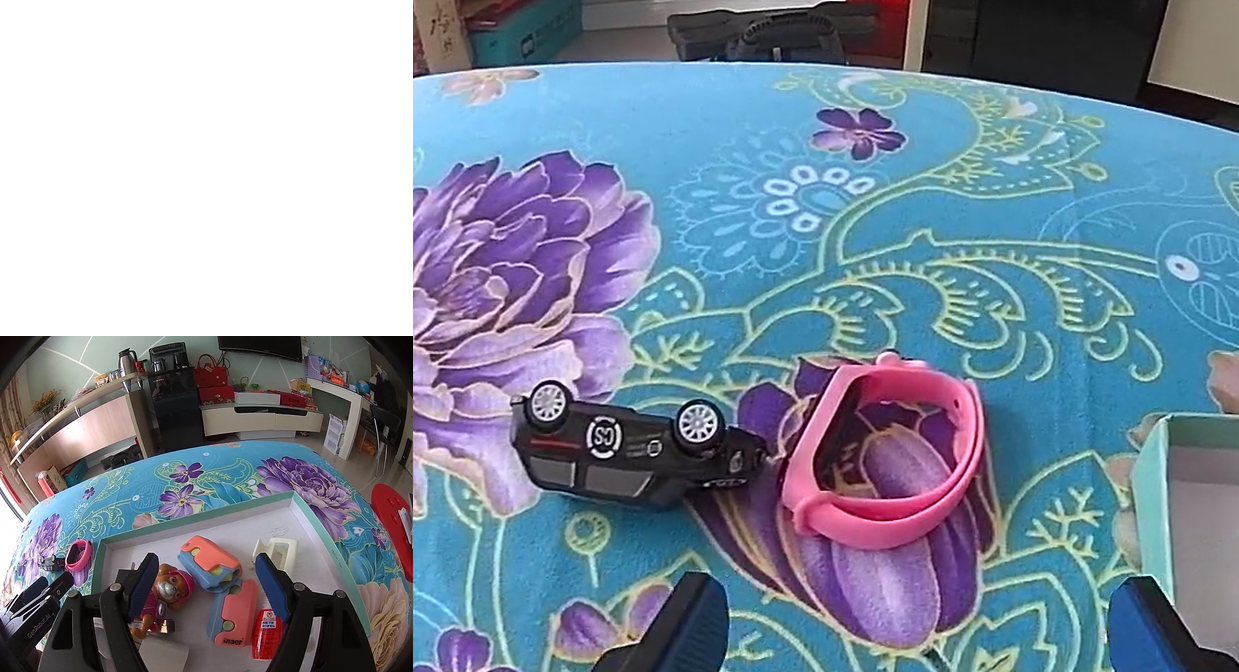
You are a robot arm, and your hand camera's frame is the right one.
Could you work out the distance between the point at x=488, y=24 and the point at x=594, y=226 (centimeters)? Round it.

132 cm

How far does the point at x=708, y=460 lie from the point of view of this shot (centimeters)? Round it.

16 cm

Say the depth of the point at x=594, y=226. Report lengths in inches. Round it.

11 in

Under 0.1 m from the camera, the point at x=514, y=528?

No

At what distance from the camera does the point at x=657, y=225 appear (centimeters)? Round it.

27 cm

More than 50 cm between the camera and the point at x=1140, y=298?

No

